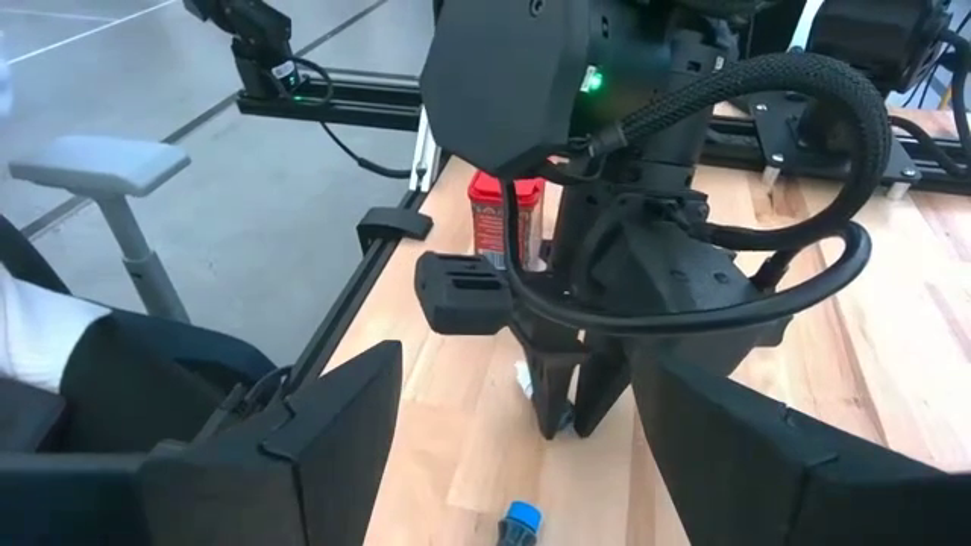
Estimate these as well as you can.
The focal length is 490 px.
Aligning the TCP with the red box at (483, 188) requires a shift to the left.
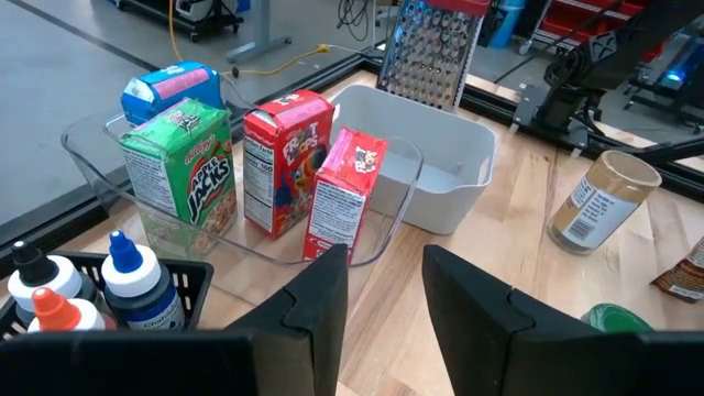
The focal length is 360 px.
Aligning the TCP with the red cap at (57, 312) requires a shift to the left.
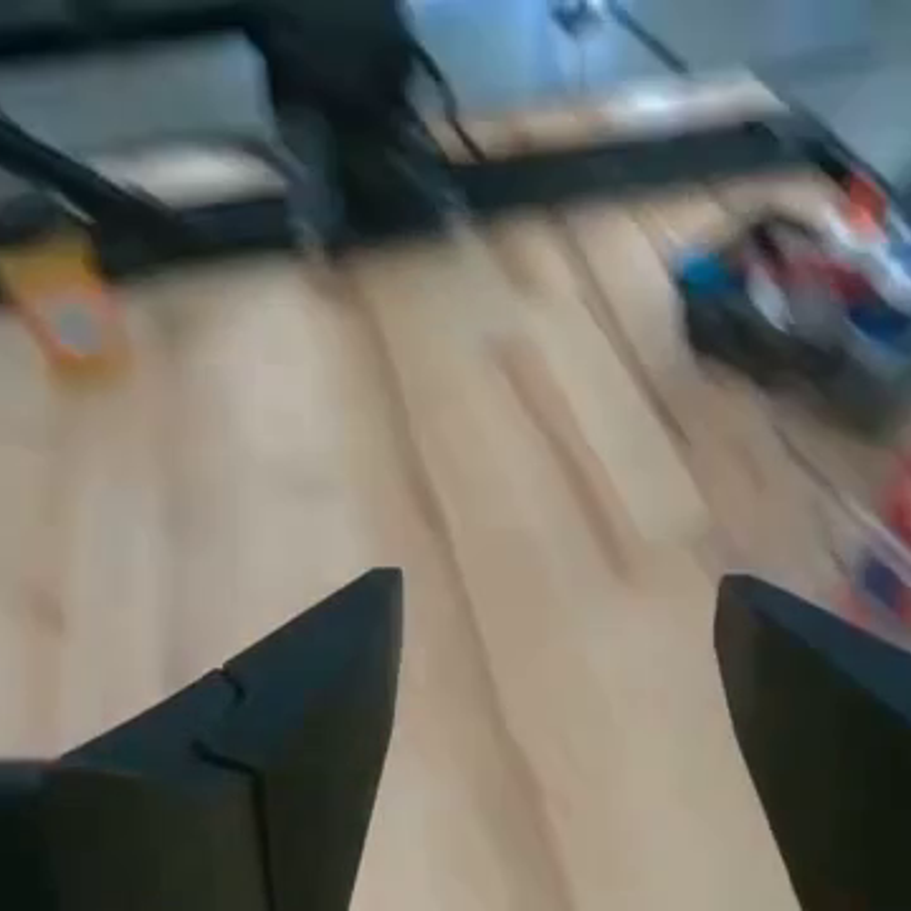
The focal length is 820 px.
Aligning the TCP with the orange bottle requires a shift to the left.
